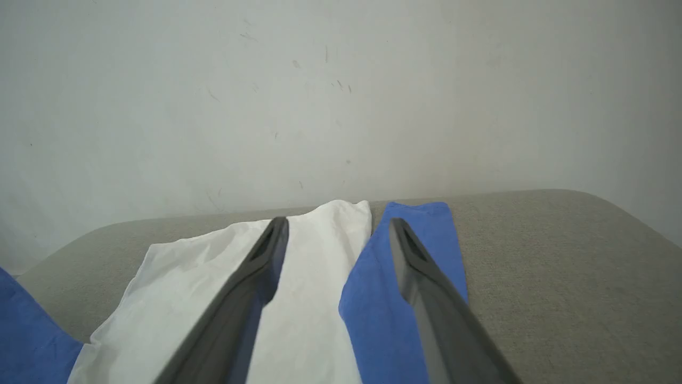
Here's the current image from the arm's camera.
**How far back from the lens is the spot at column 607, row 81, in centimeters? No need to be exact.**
Depth: 45 centimeters.

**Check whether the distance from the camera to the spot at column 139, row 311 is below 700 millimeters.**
yes

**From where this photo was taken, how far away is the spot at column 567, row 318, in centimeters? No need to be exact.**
Looks like 23 centimeters.

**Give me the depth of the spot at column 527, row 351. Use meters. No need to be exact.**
Its depth is about 0.21 meters.

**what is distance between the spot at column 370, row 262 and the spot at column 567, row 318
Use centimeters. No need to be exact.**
Roughly 19 centimeters.

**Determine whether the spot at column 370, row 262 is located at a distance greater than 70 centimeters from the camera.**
no

